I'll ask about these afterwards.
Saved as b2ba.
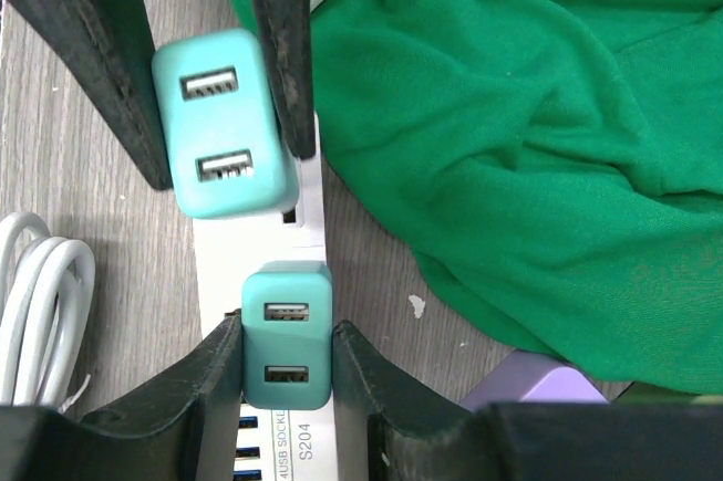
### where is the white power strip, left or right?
Left

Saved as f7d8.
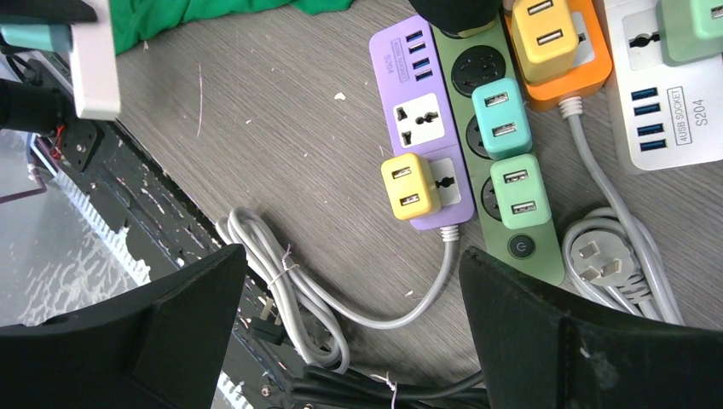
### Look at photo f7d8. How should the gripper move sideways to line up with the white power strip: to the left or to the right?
Right

